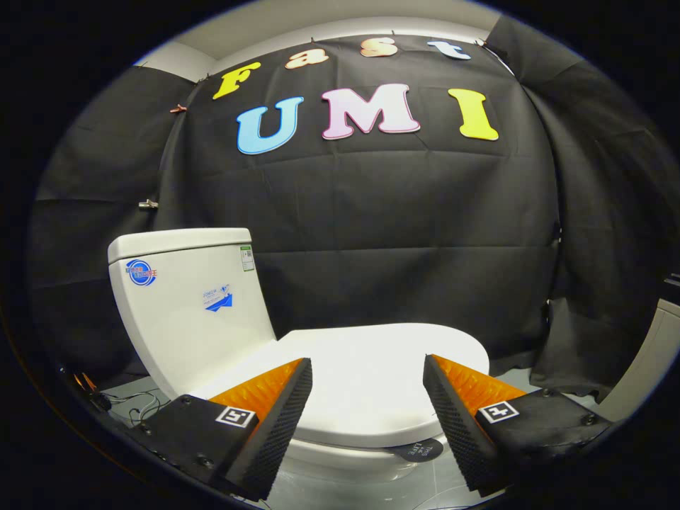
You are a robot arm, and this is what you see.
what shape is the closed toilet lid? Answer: it's a flat, elongated oval with a rounded front end.
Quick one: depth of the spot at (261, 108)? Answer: 79.2cm
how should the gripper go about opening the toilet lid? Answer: get a finger under the front edge of the lid and lift it up slowly toward the tank.
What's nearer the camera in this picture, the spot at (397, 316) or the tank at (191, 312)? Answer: the tank at (191, 312)
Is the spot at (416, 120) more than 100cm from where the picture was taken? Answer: no
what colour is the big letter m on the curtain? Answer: light pink
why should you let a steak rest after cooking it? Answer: resting helps the meat hold on to its juices when you slice it.
